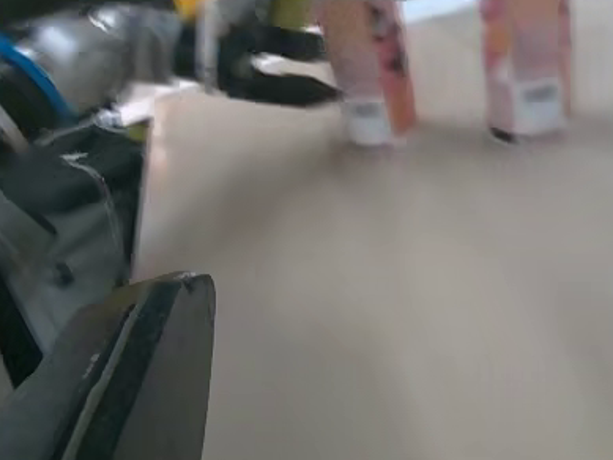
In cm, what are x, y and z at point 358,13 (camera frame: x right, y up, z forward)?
(4.0, 16.7, 47.8)

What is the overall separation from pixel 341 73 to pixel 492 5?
0.130 metres

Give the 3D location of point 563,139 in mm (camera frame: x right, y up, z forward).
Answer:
(205, 72, 481)

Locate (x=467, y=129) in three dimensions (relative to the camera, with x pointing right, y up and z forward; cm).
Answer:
(13.9, 8.7, 52.9)

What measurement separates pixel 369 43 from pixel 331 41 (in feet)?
0.099

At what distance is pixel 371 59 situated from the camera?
49.8cm

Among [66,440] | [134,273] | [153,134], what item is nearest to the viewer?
[66,440]

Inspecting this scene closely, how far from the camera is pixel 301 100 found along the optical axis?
52.8 centimetres

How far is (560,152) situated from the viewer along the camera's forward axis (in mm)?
467

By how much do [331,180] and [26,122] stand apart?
0.762ft

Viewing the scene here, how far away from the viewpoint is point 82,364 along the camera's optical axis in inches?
2.68

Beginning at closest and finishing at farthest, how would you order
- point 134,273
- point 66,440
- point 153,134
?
point 66,440
point 134,273
point 153,134

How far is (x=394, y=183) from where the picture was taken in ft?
1.600

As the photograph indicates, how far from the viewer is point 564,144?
47.4 centimetres

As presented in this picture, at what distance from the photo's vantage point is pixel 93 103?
50.9cm

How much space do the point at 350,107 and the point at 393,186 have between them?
0.295 feet

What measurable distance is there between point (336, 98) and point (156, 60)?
15.3 centimetres

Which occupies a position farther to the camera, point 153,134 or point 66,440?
point 153,134

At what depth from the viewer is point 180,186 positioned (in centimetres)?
56.2

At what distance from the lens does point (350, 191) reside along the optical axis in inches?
19.36

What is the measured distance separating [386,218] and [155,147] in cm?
30.6
